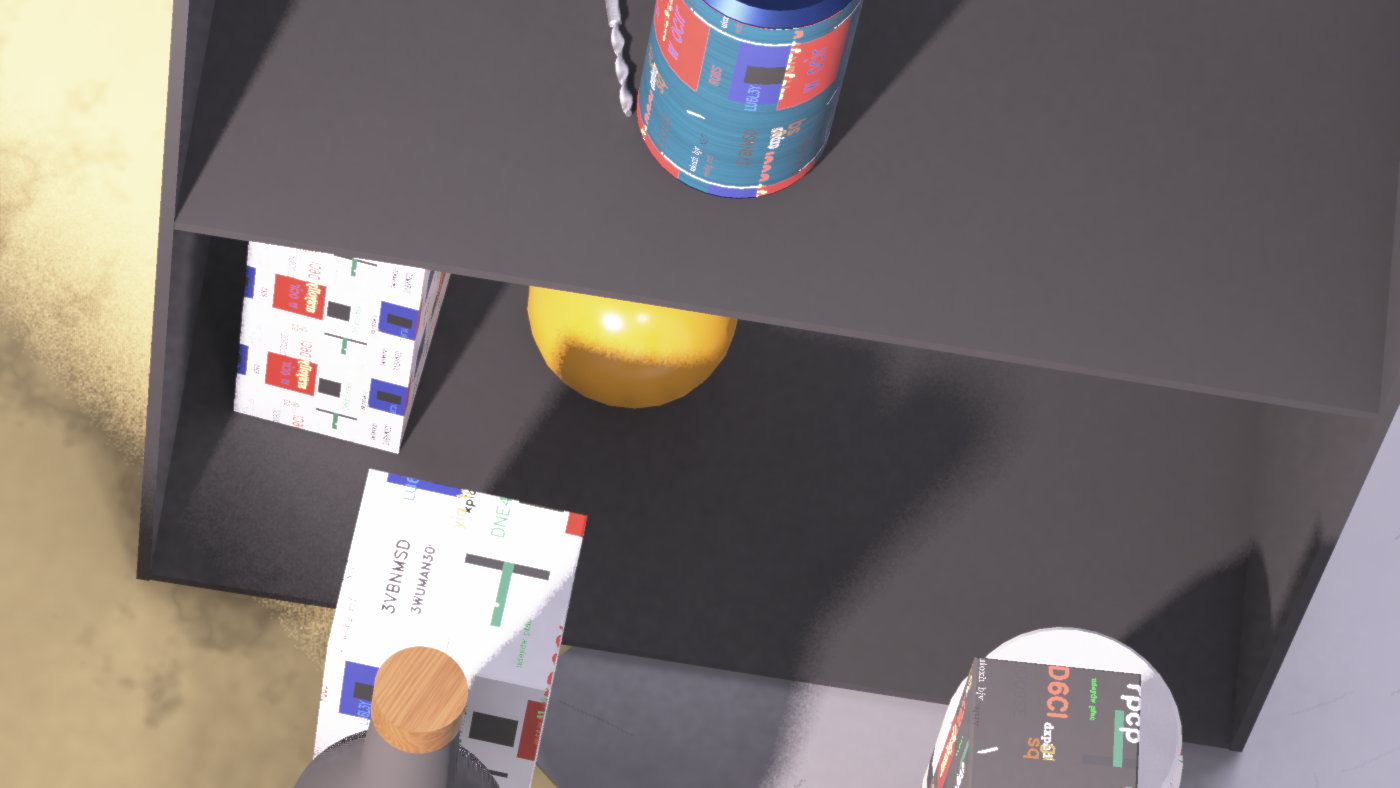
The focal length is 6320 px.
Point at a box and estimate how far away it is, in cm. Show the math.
Pixel: (458, 604)
Opposite edges: (336, 612), (557, 658)
Size in pixels = √((557 − 336)² + (658 − 612)²) = 226 px
Real size ≈ 7.6 cm
Depth = focal length × real size ÷ size in pixels = 6320 × 7.6 ÷ 226 = 212.5 cm
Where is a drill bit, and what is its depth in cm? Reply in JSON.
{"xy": [618, 51], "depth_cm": 214.3}
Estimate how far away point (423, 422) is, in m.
2.38
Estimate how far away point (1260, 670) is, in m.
2.31
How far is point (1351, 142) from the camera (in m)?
2.16
